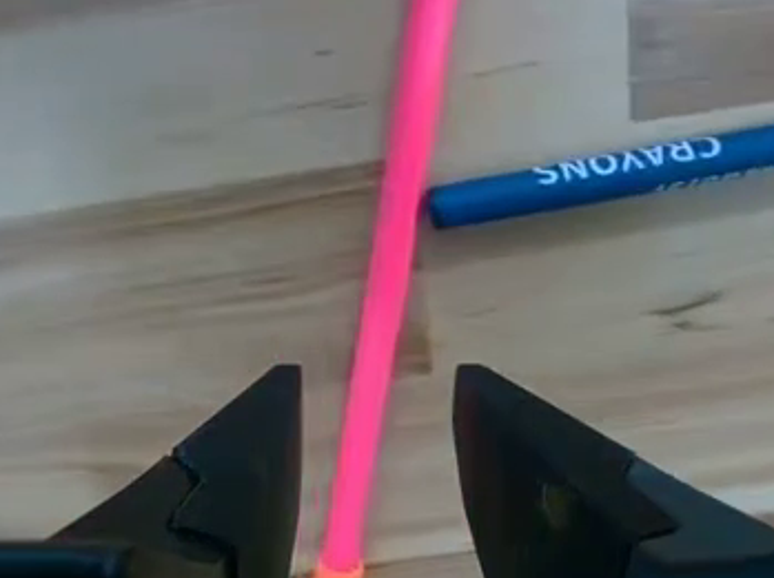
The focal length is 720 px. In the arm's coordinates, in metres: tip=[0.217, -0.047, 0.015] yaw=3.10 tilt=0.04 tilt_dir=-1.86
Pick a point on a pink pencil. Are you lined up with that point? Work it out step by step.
Pink pencil: at (380, 346)
Spot straight below the gripper: (377, 331)
Offset right in the picture ≈ 0.000 m
Offset up in the picture ≈ -0.003 m
Picture right, in the arm's axes = (cos(yaw), sin(yaw)) = (cos(3.10), sin(3.10)) = (-0.999, 0.042)
Picture up, in the arm's axes = (-sin(yaw), cos(yaw)) = (-0.042, -0.999)
Move = offset right × picture right + offset up × picture up = 0.000 × (-0.999, 0.042) + (-0.003) × (-0.042, -0.999) = (0.000, 0.003) m
New position = tip + move = (0.217, -0.047) + (0.000, 0.003) = (0.217, -0.044) m
Length of the move = √(0.000² + 0.003²) = 0.003 m
Lined up (within 0.02 m)? 0.003 < 0.02, so yes
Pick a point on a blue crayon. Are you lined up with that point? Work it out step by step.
Blue crayon: at (686, 162)
Spot straight below the gripper: (377, 331)
Offset right in the picture ≈ 0.053 m
Offset up in the picture ≈ 0.033 m
Picture right, in the arm's axes = (cos(yaw), sin(yaw)) = (cos(3.10), sin(3.10)) = (-0.999, 0.042)
Picture up, in the arm's axes = (-sin(yaw), cos(yaw)) = (-0.042, -0.999)
Move = offset right × picture right + offset up × picture up = 0.053 × (-0.999, 0.042) + 0.033 × (-0.042, -0.999) = (-0.054, -0.031) m
New position = tip + move = (0.217, -0.047) + (-0.054, -0.031) = (0.163, -0.078) m
Length of the move = √((-0.054)² + (-0.031)²) = 0.062 m
Lined up (within 0.02 m)? 0.062 ≥ 0.02, so no
